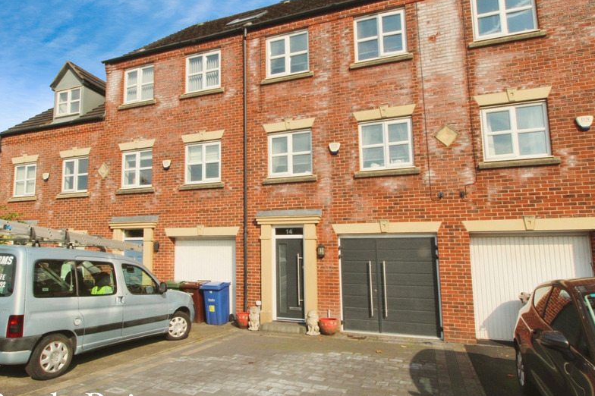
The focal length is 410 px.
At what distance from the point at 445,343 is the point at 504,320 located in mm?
1389

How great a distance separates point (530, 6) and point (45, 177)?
1557 cm

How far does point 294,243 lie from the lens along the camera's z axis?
10785mm

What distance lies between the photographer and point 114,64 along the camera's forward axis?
13.6 meters

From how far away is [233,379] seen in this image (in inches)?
250

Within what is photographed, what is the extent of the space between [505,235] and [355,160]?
12.5ft

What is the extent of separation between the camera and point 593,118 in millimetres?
8509

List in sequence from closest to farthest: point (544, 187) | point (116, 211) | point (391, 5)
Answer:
point (544, 187) < point (391, 5) < point (116, 211)

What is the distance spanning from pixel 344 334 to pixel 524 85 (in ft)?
23.2

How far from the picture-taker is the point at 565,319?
4521mm

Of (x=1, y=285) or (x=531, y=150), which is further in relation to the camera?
(x=531, y=150)

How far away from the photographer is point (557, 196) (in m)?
8.61

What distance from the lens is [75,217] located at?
13.7m

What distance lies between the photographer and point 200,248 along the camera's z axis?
472 inches

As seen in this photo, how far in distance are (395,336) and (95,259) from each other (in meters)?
6.68

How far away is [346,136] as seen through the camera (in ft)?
34.0

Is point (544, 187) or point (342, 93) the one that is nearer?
point (544, 187)

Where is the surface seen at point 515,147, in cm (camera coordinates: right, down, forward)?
(487, -113, 910)

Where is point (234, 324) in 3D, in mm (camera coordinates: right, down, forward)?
(-1682, 3383, 10896)

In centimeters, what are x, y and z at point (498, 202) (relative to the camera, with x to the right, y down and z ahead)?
(444, 9, 898)

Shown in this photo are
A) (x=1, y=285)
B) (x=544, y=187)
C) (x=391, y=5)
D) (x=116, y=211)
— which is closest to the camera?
(x=1, y=285)

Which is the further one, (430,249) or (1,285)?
(430,249)

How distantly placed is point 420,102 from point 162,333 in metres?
7.93
